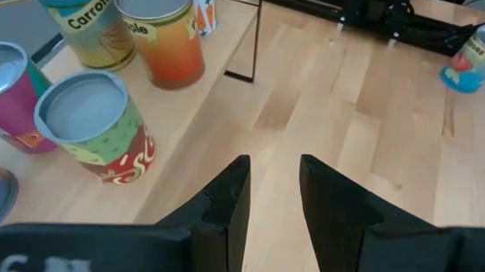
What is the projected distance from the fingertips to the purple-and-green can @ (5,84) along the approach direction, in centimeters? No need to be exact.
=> 12 cm or so.
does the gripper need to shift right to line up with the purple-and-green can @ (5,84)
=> No.
